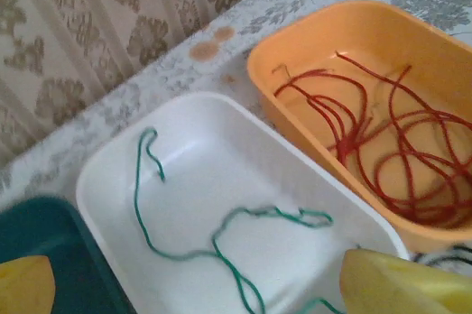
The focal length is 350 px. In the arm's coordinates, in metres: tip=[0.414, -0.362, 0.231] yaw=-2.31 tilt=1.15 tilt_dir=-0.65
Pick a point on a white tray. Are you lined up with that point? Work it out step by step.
White tray: pixel (105, 187)
Going straight down, the gripper lands: below the picture
Gap right in the picture ≈ -0.117 m
Gap up in the picture ≈ 0.143 m
Picture right, in the arm's axes = (cos(yaw), sin(yaw)) = (cos(-2.31), sin(-2.31)) = (-0.674, -0.739)
Picture up, in the arm's axes = (-sin(yaw), cos(yaw)) = (0.739, -0.674)
Move = gap right × picture right + gap up × picture up = -0.117 × (-0.674, -0.739) + 0.143 × (0.739, -0.674) = (0.185, -0.010) m
Goal = tip + move = (0.414, -0.362) + (0.185, -0.010) = (0.599, -0.372) m
Length of the move = √(0.185² + (-0.010)²) = 0.185 m
Lined up (within 0.02 m)? 0.185 ≥ 0.02, so no
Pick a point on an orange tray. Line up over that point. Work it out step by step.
Orange tray: pixel (294, 51)
Going straight down, the gripper lands: below the picture
Gap right in the picture ≈ 0.082 m
Gap up in the picture ≈ 0.281 m
Picture right, in the arm's axes = (cos(yaw), sin(yaw)) = (cos(-2.31), sin(-2.31)) = (-0.674, -0.739)
Picture up, in the arm's axes = (-sin(yaw), cos(yaw)) = (0.739, -0.674)
Move = gap right × picture right + gap up × picture up = 0.082 × (-0.674, -0.739) + 0.281 × (0.739, -0.674) = (0.152, -0.250) m
Goal = tip + move = (0.414, -0.362) + (0.152, -0.250) = (0.566, -0.612) m
Length of the move = √(0.152² + (-0.250)²) = 0.293 m
Already lined up (within 0.02 m)? 0.293 ≥ 0.02, so no
